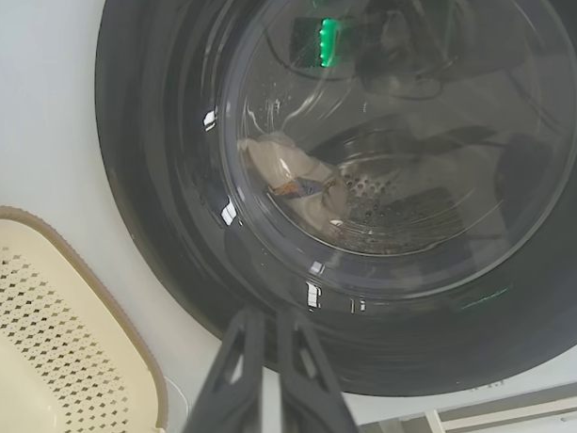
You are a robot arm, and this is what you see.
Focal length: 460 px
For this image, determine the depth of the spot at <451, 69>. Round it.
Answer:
0.39m.
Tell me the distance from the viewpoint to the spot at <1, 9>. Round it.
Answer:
0.41m.
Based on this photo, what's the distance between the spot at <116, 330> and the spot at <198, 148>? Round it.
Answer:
0.23m.
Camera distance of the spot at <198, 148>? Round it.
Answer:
0.42m.
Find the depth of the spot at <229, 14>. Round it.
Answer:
0.38m.
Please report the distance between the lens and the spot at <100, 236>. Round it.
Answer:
0.48m.
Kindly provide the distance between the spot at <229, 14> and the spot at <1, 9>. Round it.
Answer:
0.21m.
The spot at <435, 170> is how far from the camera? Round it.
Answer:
0.42m.
